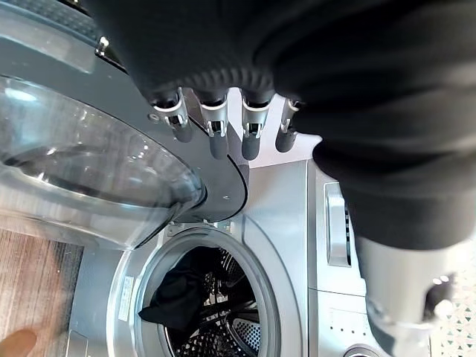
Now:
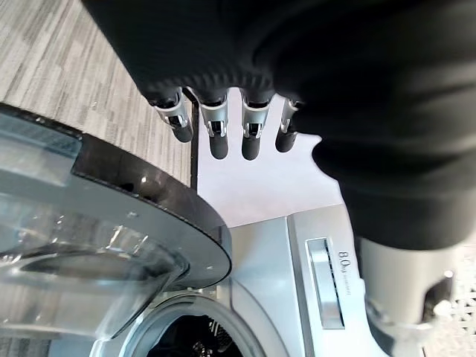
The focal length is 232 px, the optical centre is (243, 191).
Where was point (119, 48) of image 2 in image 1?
on the gripper
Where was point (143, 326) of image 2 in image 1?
[161, 250]
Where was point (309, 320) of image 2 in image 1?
[315, 257]
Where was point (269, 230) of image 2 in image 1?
[287, 172]
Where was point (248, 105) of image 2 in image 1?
on the gripper
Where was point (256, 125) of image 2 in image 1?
on the gripper
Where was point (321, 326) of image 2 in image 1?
[327, 263]
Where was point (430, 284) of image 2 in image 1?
on the gripper
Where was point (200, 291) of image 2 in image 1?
[215, 224]
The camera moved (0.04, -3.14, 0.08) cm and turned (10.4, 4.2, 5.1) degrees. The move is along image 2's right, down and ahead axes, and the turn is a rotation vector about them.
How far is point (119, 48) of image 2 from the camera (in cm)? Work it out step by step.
Same point in image 1: it moves with the camera, so can't triangulate
Depth by eye ≈ 7.0 cm
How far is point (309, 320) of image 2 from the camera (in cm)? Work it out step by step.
Same point in image 1: (315, 257)
Lens distortion: small
With the camera's turn undone = (315, 257) rotated by (-10.4, -4.2, -5.1) degrees = (309, 297)
Disparity in y = 297 − 320 = -23 px
Pixels from centre = 297 − 191 = 106 px
Depth = (focal length × move down − pixels from centre × move ahead) / disparity = (232 × (-3.14) − 106 × 0.08) / (-23) = (-728.48 − 8.48) / (-23) = -736.96 / (-23) = 32.0 cm
